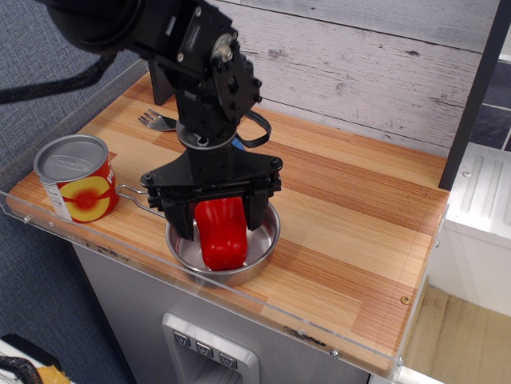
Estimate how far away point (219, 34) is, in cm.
25.0
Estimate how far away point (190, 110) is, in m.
0.298
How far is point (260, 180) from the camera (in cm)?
36.1
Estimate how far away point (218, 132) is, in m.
0.306
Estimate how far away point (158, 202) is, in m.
0.363
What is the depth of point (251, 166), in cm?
35.5
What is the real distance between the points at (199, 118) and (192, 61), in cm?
5.9
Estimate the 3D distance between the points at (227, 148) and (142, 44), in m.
0.116
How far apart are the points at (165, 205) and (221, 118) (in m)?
0.087
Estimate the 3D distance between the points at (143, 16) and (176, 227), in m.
0.211
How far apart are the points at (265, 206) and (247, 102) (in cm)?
9.7
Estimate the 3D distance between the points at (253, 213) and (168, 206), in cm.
6.7
